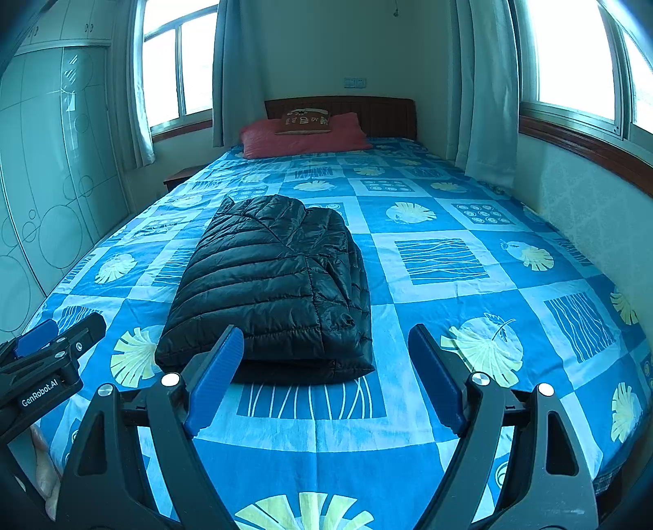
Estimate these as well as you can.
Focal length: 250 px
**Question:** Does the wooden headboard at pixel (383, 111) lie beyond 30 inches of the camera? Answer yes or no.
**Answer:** Yes

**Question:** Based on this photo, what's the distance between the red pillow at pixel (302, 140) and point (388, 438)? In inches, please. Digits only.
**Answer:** 59.8

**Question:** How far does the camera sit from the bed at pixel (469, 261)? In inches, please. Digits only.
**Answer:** 17.2

